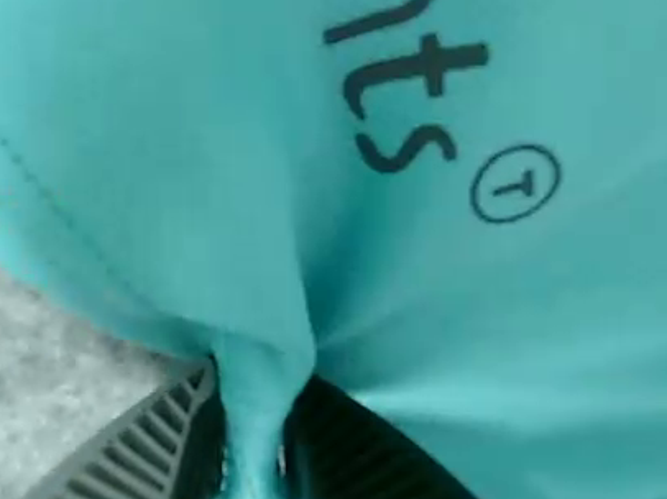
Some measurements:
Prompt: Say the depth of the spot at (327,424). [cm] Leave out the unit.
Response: 10.8

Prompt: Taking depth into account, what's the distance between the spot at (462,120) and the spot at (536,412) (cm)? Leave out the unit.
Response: 5.5

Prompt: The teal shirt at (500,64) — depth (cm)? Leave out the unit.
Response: 9.8

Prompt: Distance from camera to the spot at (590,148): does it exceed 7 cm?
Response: yes

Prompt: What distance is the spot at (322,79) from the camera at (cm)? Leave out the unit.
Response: 9.7

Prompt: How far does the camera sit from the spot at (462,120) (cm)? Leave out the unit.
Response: 10.2

